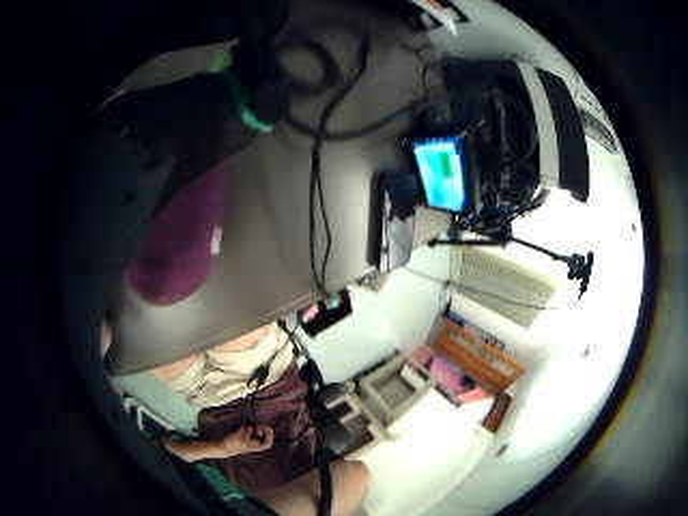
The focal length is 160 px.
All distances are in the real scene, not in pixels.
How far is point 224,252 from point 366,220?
0.178 m

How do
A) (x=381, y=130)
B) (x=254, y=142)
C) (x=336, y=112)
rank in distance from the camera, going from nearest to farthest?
(x=254, y=142) → (x=336, y=112) → (x=381, y=130)

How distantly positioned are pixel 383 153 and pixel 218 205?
0.695 feet

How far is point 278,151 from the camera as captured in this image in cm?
13.0

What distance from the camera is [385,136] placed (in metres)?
0.199

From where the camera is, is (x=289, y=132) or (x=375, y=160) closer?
(x=289, y=132)

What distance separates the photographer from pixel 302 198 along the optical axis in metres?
0.165

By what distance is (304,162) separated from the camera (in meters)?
0.151

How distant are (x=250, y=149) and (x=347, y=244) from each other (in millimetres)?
160

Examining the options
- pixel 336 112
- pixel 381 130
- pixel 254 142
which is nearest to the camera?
pixel 254 142

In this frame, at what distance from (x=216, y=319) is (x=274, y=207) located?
0.140 metres

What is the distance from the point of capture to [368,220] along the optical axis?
230 mm

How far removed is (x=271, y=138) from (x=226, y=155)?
0.143 feet

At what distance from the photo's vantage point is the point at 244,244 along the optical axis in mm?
139

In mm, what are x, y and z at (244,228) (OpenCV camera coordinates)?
(-98, -18, 134)

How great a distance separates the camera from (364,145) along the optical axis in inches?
7.35

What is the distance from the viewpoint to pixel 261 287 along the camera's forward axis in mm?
165

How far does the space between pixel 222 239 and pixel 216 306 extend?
0.244 ft

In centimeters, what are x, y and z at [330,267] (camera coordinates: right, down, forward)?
(-2.7, 2.6, 22.3)

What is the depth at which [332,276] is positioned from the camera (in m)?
0.230

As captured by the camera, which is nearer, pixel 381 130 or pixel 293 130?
pixel 293 130

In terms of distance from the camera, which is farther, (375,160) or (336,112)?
(375,160)

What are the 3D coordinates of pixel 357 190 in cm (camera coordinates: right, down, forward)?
(1.1, -7.6, 20.4)
